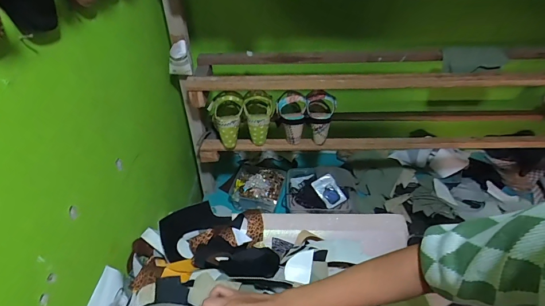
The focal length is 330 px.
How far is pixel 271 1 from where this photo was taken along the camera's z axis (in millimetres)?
948

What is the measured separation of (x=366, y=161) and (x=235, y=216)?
52.5 cm

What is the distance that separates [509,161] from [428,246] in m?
1.006

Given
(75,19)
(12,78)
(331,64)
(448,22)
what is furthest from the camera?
(448,22)

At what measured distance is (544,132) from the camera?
3.845ft

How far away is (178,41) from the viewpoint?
31.52 inches

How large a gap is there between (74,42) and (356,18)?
818 mm

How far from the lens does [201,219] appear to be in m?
0.785

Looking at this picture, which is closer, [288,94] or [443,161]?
[288,94]

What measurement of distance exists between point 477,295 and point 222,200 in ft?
2.913

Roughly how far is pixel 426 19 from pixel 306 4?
418 millimetres

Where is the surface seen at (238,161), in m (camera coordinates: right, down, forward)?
(-0.132, 0.033, 1.288)

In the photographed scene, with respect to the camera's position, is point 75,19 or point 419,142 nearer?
point 75,19

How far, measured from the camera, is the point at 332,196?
1.007 meters

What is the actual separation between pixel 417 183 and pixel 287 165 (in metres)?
0.456

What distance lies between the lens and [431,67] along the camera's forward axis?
947mm

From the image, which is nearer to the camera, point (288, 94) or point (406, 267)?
point (406, 267)

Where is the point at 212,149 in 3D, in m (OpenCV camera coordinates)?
(-0.172, -0.009, 0.943)

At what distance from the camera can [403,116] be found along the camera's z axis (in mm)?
1057

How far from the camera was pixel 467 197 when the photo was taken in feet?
3.408

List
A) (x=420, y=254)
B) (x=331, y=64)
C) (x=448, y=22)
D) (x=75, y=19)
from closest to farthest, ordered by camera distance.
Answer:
(x=420, y=254) → (x=75, y=19) → (x=331, y=64) → (x=448, y=22)

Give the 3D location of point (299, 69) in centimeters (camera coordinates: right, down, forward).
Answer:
(8.6, -26.4, 103.9)

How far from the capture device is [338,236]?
2.698 feet
